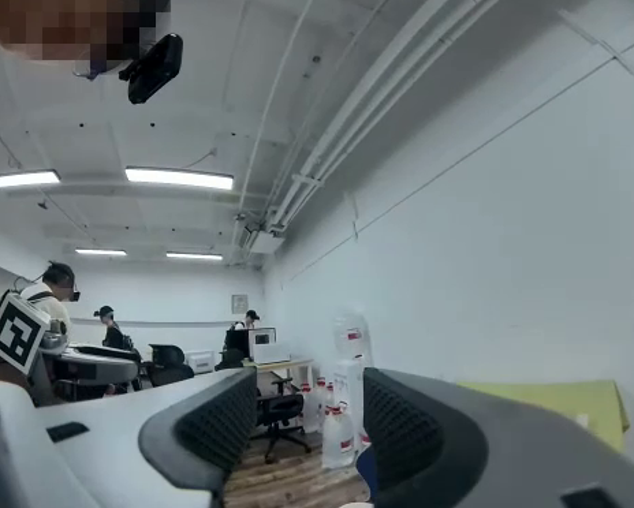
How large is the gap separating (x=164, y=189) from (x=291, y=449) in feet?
14.934

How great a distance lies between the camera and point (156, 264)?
18.130ft

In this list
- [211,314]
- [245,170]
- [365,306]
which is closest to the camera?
[365,306]

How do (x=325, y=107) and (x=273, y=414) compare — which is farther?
(x=325, y=107)

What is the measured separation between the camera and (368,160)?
2346 mm

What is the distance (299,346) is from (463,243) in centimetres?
331.9

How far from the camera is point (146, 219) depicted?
3.937m

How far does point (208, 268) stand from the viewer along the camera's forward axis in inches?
244.61

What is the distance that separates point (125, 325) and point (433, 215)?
7.817m

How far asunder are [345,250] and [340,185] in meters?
0.949

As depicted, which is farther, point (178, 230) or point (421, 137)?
point (178, 230)

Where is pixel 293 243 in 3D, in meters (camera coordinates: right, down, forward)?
(-0.516, -0.227, 4.459)

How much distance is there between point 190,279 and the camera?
5877 millimetres

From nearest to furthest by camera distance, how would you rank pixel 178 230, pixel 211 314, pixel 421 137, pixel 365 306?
1. pixel 421 137
2. pixel 365 306
3. pixel 178 230
4. pixel 211 314

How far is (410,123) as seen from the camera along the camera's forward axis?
176.6 centimetres

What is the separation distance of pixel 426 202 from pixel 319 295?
209.7cm

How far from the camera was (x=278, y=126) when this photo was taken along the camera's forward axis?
2738 mm

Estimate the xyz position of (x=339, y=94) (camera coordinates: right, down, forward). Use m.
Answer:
(0.306, -2.013, 2.310)

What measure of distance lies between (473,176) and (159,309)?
293.48 inches

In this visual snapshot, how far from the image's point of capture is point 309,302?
3.470m

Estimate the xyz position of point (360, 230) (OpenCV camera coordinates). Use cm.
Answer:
(50.2, -28.2, 240.5)

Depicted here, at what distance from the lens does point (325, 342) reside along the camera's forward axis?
2871 mm

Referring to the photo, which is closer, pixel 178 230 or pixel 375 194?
pixel 375 194
